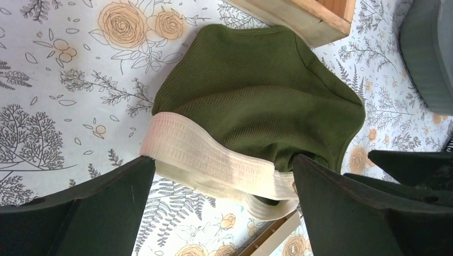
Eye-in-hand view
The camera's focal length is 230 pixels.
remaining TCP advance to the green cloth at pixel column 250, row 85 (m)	0.114
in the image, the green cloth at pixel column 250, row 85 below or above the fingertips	above
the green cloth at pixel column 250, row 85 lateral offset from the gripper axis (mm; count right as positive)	27
